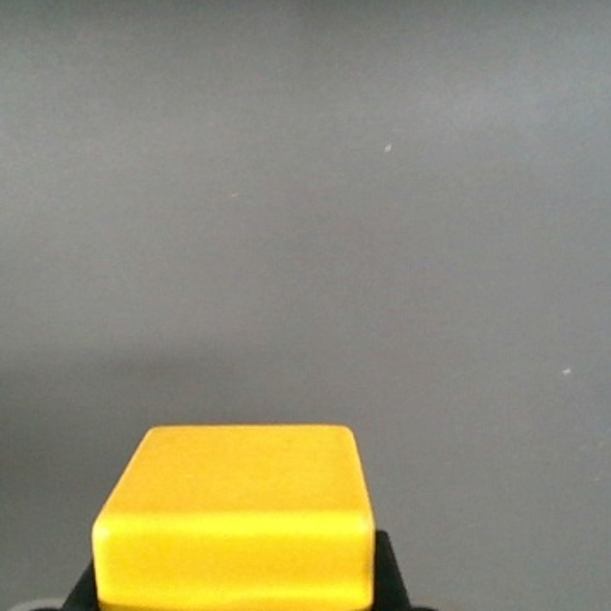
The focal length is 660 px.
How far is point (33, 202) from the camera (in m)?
0.546
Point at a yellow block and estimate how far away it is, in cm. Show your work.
Location: (232, 538)
Opposite edges: (98, 586), (371, 586)
Span in pixels = 371 - 98 = 273 px
Physical span ≈ 4.9 cm
Distance from the camera = focal length · physical span / span in pixels = 660 · 4.9 / 273 = 11.8 cm
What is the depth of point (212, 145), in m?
0.524
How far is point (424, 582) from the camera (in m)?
0.610
